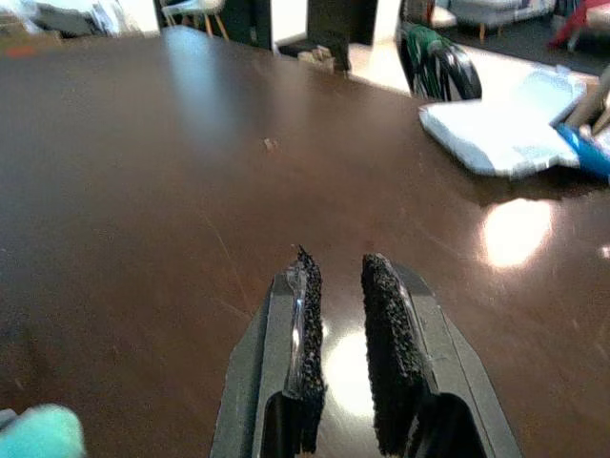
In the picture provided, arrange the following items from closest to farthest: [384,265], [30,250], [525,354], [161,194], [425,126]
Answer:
[384,265] < [525,354] < [30,250] < [161,194] < [425,126]

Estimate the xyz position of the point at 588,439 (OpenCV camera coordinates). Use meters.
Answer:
(0.128, 0.097, 0.174)

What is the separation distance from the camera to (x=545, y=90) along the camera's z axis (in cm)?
39.1

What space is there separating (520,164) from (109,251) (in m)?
0.350

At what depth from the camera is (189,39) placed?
2.433 ft

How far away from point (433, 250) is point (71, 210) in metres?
0.291

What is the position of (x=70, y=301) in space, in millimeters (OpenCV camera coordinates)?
(-145, 48, 237)

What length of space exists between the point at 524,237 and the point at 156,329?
273 millimetres

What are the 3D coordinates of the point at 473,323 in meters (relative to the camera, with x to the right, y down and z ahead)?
(0.099, 0.059, 0.228)

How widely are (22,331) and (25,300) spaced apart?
0.089 feet

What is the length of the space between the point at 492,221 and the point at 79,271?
0.312 metres

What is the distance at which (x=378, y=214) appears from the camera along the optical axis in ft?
1.067

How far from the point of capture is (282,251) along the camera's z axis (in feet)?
0.924

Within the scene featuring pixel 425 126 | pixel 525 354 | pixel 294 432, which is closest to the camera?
pixel 294 432

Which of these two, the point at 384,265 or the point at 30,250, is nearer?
the point at 384,265

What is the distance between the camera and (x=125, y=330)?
0.719 feet

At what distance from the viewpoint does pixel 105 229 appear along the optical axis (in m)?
0.297

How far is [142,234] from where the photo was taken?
294 mm

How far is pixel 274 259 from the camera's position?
274 millimetres

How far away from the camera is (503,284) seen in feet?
0.839

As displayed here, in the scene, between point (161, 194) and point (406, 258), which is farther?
point (161, 194)

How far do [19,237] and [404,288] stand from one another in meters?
0.307

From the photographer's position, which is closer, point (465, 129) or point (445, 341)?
point (445, 341)
